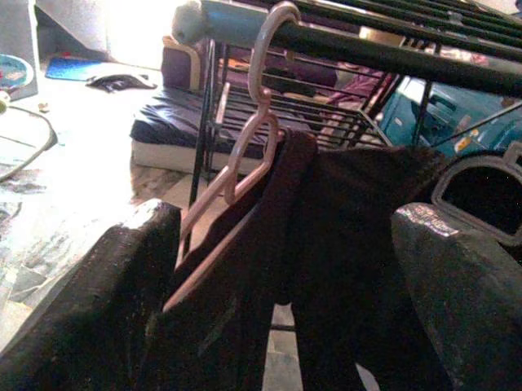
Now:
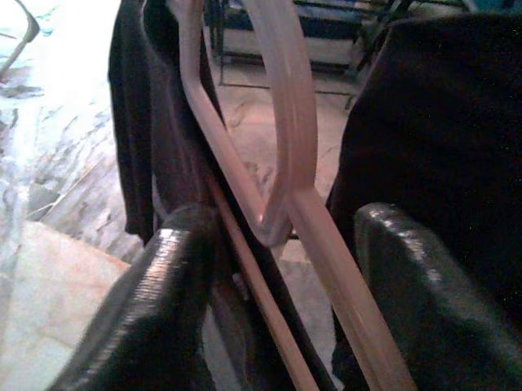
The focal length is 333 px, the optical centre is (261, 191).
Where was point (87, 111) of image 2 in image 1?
[86, 208]
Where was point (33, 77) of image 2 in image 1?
[42, 178]
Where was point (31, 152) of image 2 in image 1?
[27, 239]
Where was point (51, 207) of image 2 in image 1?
[36, 289]
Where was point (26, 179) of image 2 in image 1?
[17, 263]
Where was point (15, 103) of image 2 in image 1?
[21, 198]
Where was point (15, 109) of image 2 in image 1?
[20, 202]
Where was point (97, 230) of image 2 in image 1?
hidden
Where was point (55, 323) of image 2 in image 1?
out of view
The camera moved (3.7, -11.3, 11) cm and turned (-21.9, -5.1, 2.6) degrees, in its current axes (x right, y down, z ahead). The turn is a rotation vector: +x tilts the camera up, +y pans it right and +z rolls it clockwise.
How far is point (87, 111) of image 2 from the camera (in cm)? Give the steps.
Same point in image 1: (86, 208)
Lens distortion: small
With the camera's turn undone = (86, 208) rotated by (21.9, 5.1, -2.6) degrees = (113, 86)
Shift in x = 113 − 87 = 26 px
Pixels from centre = 113 − 261 = -148 px
Depth = (focal length × move right − pixels from centre × move ahead) ÷ shift = (333 × 3.7 − (-148) × 11) ÷ 26 = (1232.1 − (-1628)) ÷ 26 = 2860.1 ÷ 26 = 110.0 cm
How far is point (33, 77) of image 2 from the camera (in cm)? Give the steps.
Same point in image 1: (42, 178)
Lens distortion: small
With the camera's turn undone = (42, 178) rotated by (21.9, 5.1, -2.6) degrees = (63, 57)
Shift in x = 63 − 33 = 30 px
Pixels from centre = 63 − 261 = -198 px
Depth = (focal length × move right − pixels from centre × move ahead) ÷ shift = (333 × 3.7 − (-198) × 11) ÷ 30 = (1232.1 − (-2178)) ÷ 30 = 3410.1 ÷ 30 = 113.7 cm
